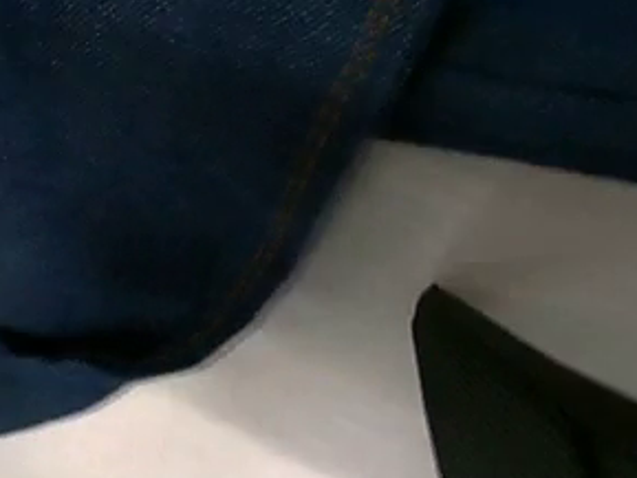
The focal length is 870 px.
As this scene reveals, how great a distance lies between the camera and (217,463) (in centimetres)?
20.3

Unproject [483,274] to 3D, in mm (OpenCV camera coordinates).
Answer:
(26, 5, 140)

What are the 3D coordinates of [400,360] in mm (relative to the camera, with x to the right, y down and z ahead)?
(14, 22, 158)

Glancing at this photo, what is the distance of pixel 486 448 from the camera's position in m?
0.119

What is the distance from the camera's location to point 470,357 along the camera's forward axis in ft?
0.412

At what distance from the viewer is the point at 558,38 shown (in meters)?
0.110

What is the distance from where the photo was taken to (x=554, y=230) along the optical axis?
13.0 cm

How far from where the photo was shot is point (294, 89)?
0.123 m

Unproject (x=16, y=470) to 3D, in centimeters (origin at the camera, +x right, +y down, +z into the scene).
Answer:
(-9.1, 7.0, 25.5)

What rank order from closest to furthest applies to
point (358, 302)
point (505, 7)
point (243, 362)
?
point (505, 7)
point (358, 302)
point (243, 362)

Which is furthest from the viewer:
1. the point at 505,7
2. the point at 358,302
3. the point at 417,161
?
the point at 358,302

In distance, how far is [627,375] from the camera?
0.454 feet

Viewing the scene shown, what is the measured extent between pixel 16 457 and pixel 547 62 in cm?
20.2

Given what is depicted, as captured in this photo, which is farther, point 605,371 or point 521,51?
point 605,371

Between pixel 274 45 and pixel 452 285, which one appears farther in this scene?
pixel 452 285

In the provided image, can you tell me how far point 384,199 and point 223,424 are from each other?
0.256ft

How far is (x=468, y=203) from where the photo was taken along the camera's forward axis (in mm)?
134

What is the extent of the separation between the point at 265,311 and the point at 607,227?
0.218 ft

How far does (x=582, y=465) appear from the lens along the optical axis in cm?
8.7

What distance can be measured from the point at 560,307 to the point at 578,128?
33 mm

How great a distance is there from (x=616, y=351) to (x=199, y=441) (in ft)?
0.334

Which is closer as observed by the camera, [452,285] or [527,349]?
[527,349]

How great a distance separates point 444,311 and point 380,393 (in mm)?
31
